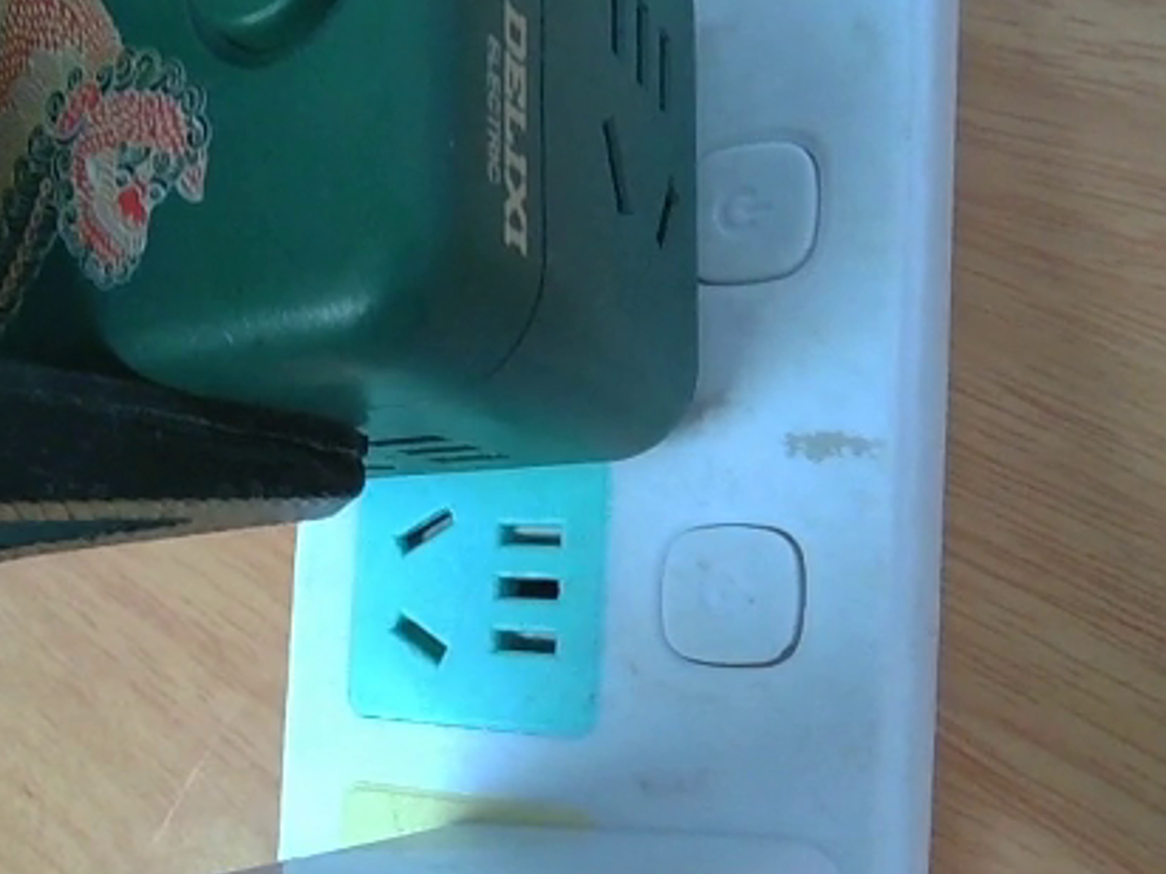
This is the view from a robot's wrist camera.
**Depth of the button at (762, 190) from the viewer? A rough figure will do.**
12 centimetres

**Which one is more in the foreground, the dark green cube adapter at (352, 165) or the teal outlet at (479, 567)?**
The dark green cube adapter

